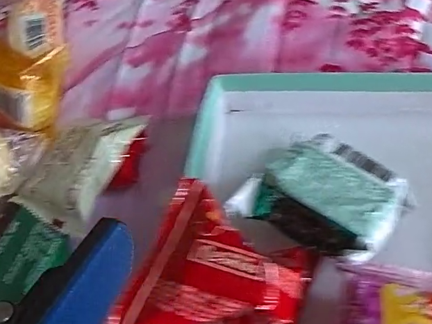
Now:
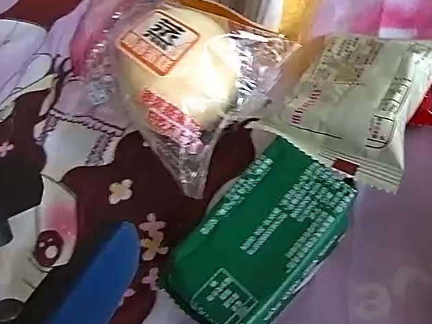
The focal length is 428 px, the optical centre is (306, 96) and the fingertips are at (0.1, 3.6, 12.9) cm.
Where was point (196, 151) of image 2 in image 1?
out of view
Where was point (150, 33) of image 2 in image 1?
out of view
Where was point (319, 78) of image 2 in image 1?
[51, 161]
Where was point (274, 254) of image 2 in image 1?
[18, 283]
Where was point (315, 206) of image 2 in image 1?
[37, 251]
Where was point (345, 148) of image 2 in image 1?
[57, 211]
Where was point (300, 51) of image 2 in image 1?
[46, 140]
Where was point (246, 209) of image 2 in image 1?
[6, 255]
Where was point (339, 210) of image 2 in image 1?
[50, 252]
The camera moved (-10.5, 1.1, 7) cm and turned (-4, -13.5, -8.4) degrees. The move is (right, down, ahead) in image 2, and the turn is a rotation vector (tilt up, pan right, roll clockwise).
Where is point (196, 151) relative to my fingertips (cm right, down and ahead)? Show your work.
Match in image 1: out of view, so can't triangulate
Depth by eye ~ 16.5 cm
Right of the camera ~ -4.4 cm
Down from the camera ~ 2.2 cm
Offset = (right, down, depth) - fingertips = (-4.4, 2.2, 16.5) - (0.1, 3.6, 12.9) = (-4.5, -1.4, 3.6) cm
Would closing now pinch that exact spot? no
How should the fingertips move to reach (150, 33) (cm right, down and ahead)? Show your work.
Match in image 1: out of view, so can't triangulate
Depth by eye ~ 17.3 cm
Right of the camera ~ -6.7 cm
Down from the camera ~ -2.7 cm
Offset = (right, down, depth) - fingertips = (-6.7, -2.7, 17.3) - (0.1, 3.6, 12.9) = (-6.8, -6.3, 4.4) cm
Would closing now pinch that exact spot? no
